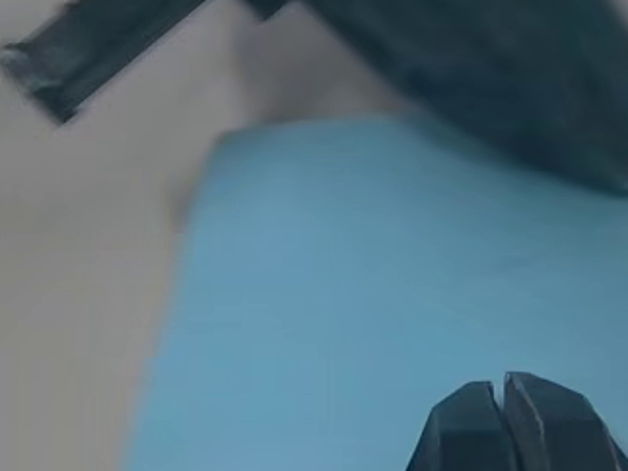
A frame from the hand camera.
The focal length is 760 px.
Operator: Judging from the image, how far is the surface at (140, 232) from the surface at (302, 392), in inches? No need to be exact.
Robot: 2 in
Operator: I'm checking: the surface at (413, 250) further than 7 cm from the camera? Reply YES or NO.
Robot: YES.
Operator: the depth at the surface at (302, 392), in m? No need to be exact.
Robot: It's 0.11 m away.
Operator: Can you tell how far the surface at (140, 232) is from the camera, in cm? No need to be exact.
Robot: About 15 cm from the camera.
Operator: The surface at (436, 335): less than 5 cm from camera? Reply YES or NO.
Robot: NO.
